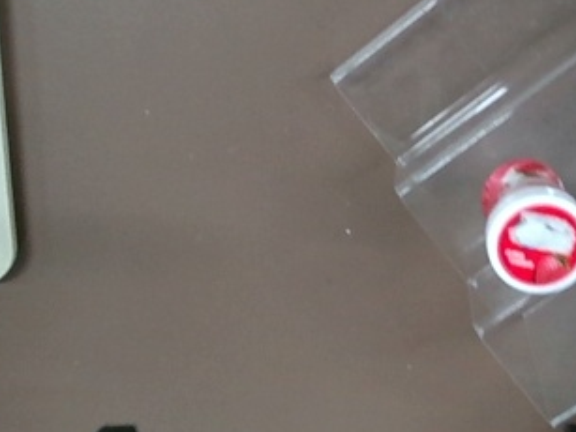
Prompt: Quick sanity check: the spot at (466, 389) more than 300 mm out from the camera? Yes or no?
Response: yes

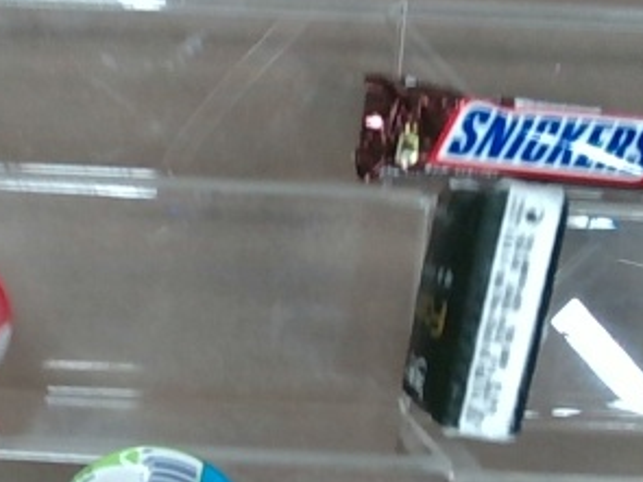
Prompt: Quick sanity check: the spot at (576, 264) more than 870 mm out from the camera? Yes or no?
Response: no

